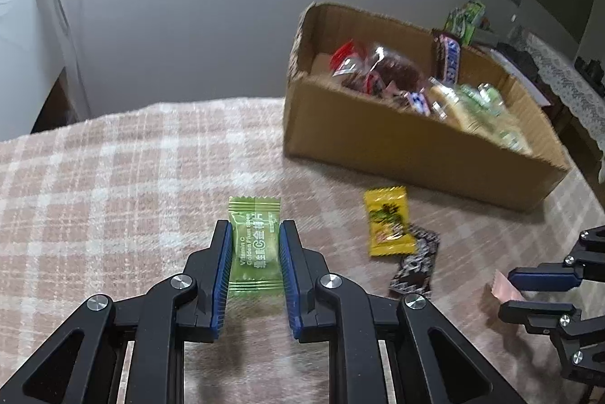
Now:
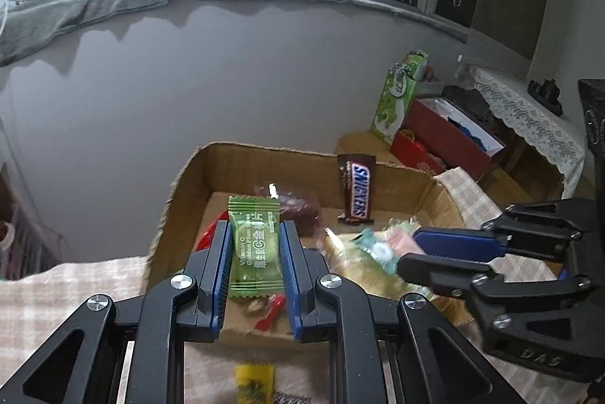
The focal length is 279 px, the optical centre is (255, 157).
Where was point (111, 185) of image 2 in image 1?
[176, 91]
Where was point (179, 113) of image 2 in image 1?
[255, 22]
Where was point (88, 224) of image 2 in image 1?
hidden
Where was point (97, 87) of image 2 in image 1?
out of view
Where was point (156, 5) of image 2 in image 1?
out of view
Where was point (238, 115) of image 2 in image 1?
hidden
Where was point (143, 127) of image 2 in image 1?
[217, 33]
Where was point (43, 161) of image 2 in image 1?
[107, 65]
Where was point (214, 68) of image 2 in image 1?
out of view
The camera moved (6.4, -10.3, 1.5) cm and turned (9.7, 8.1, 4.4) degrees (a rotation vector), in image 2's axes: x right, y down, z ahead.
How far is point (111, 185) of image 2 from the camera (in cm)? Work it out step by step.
Same point in image 1: (176, 91)
Lens distortion: too large to triangulate
Estimated depth ≈ 63.4 cm
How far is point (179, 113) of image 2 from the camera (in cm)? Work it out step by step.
Same point in image 1: (255, 22)
Lens distortion: too large to triangulate
Estimated depth ≈ 60.3 cm
